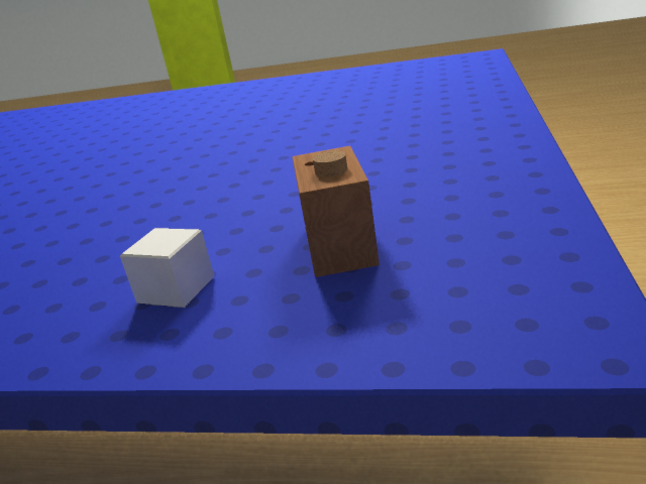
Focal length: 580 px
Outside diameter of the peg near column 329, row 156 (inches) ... 0.9 inches
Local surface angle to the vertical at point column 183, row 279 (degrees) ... 0 deg
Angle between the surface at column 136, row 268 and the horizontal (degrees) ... 90 deg
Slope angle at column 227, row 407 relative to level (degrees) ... 90 deg
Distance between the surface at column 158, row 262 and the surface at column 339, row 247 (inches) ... 4.5 inches
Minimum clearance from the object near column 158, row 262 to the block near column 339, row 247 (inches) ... 2.7 inches
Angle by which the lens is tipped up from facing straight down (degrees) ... 63 deg
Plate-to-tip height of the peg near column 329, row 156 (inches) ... 0.4 inches
